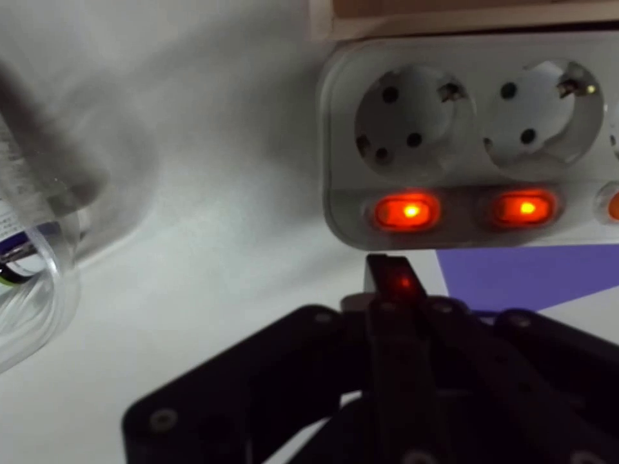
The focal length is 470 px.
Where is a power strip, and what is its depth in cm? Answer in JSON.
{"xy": [478, 177], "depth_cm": 16.2}
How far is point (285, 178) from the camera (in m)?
0.206
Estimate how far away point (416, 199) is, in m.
0.163
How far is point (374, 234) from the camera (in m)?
0.168
